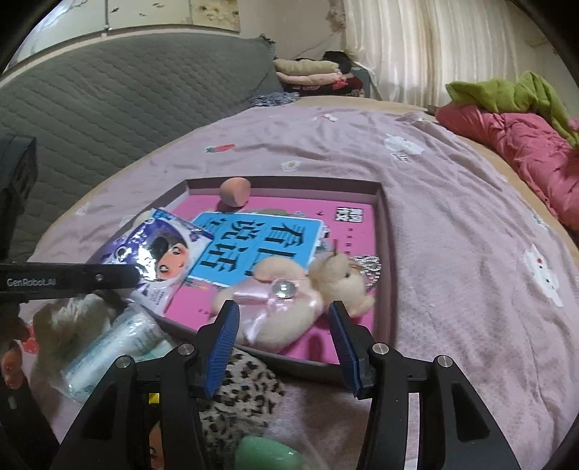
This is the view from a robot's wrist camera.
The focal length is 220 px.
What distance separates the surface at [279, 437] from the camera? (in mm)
95 mm.
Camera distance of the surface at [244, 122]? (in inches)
26.0 in.
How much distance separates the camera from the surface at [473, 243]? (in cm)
18.3 cm.
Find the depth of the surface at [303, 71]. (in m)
1.342 m.
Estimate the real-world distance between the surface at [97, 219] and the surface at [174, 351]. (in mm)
414 mm.
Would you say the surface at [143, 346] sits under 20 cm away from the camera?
Yes.
